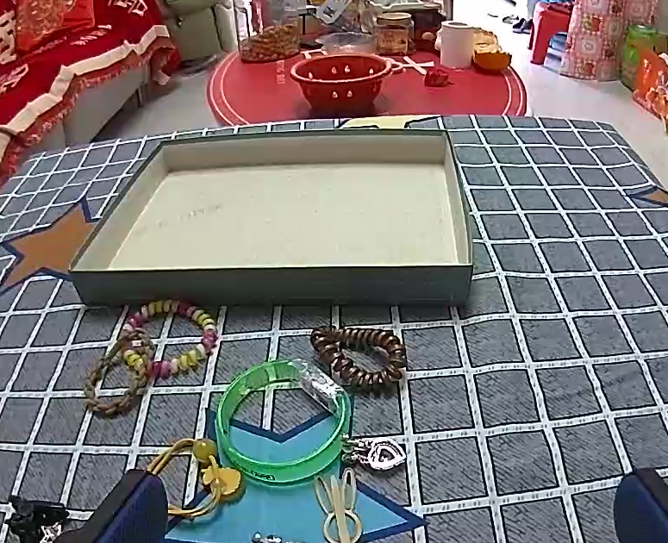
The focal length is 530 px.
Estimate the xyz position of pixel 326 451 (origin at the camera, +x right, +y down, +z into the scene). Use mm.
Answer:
(-5, 92, 263)

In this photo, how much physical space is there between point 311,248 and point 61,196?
31.8cm

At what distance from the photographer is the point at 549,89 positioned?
221.7cm

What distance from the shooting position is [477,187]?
46.6 cm

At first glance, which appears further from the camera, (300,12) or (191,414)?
(300,12)

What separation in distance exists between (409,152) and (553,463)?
13.03 inches

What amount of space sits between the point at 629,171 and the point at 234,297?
0.409 meters

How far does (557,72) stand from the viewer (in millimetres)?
2414

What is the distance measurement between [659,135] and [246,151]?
1.984 meters

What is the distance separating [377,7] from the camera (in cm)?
126.3

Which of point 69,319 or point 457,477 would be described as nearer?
point 457,477

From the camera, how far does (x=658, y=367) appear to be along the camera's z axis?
0.951 feet

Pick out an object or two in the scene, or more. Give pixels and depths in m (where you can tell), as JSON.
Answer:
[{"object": "pale hair tie", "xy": [340, 508]}, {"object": "green bangle", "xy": [284, 423]}, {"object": "shallow grey tray", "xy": [274, 282], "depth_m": 0.344}, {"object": "brown bead bracelet", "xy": [358, 358]}]

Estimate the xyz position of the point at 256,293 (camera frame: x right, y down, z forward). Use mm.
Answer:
(-52, 14, 353)

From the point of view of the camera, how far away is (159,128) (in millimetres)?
2064

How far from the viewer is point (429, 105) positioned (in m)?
0.931

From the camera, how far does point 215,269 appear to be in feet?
1.120

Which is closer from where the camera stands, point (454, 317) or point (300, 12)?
point (454, 317)
